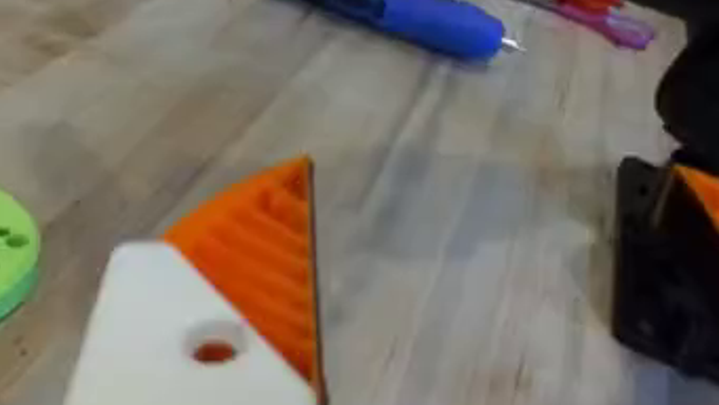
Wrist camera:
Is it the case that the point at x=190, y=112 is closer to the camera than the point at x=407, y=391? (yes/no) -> no
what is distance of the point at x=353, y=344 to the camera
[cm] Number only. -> 37.8
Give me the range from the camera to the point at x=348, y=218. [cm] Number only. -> 45.1
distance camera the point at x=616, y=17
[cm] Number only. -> 80.2
